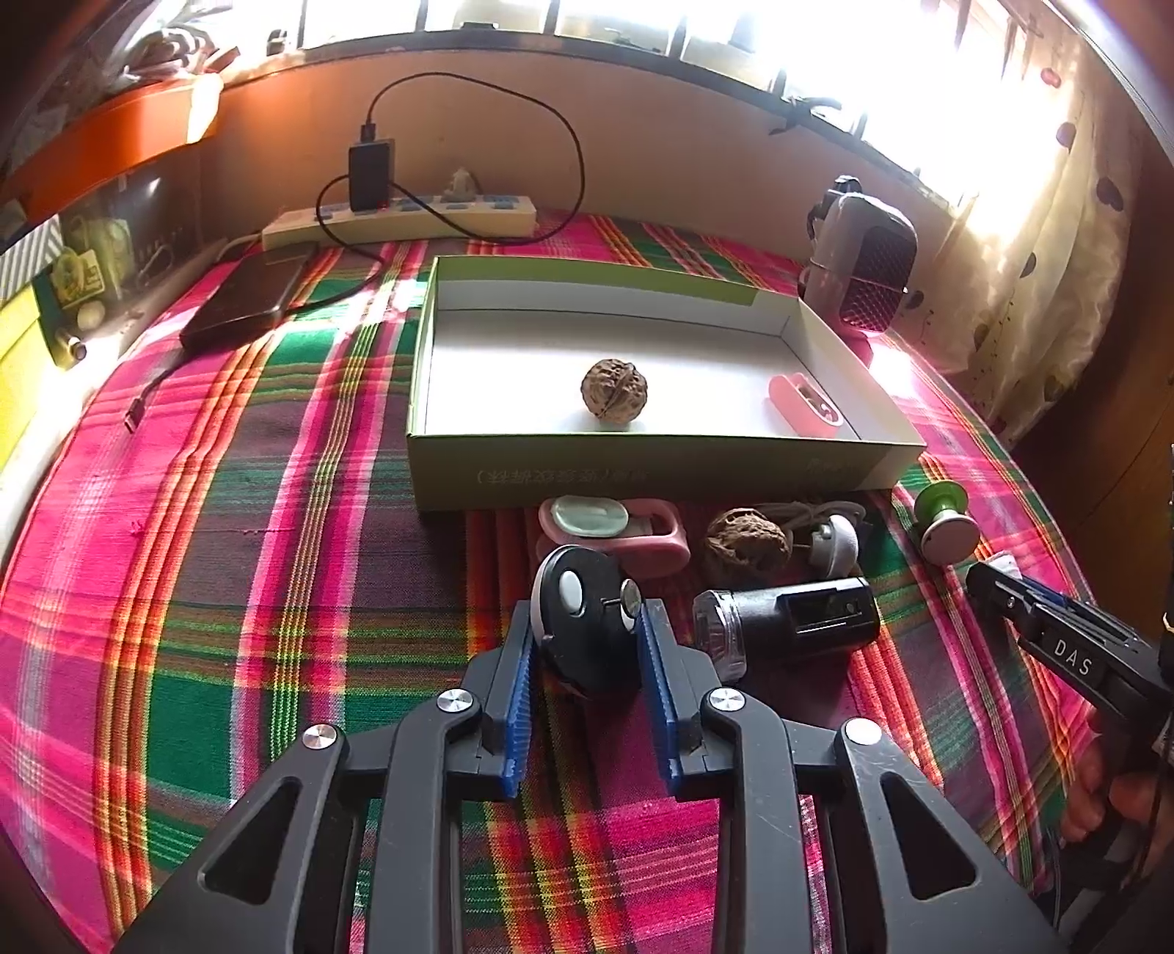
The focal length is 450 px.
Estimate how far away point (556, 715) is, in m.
0.114
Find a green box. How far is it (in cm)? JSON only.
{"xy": [536, 326], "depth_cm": 23.5}
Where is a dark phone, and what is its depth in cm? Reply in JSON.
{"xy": [250, 303], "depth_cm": 20.3}
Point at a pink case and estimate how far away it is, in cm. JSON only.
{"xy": [658, 555], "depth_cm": 13.5}
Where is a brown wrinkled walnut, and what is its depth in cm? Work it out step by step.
Pixel: (613, 389)
Endpoints: (591, 367), (638, 414)
Size in pixels = sqrt((638 - 591)^2 + (414 - 367)^2) = 66 px
Real size ≈ 2.7 cm
Distance = focal length * real size / size in pixels = 450 * 2.7 / 66 = 18.4 cm
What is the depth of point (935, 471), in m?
0.234
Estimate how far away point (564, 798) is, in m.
0.100
